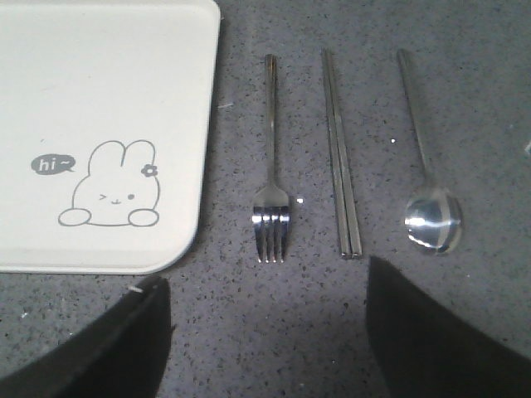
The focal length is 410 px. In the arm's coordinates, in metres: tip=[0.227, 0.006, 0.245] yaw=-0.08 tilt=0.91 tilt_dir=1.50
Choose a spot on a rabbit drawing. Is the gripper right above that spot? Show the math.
Rabbit drawing: at (117, 195)
Where the gripper would land: (279, 372)
Offset right in the image ≈ -0.109 m
Offset up in the image ≈ 0.115 m
Image right, in the arm's axes = (cos(yaw), sin(yaw)) = (cos(-0.08), sin(-0.08)) = (0.997, -0.080)
Image up, in the arm's axes = (-sin(yaw), cos(yaw)) = (0.080, 0.997)
Move = offset right × image right + offset up × image up = -0.109 × (0.997, -0.080) + 0.115 × (0.080, 0.997) = (-0.099, 0.123) m
New position = tip + move = (0.227, 0.006) + (-0.099, 0.123) = (0.128, 0.129) m
Length of the move = √((-0.099)² + 0.123²) = 0.158 m
Lined up (within 0.02 m)? 0.158 ≥ 0.02, so no
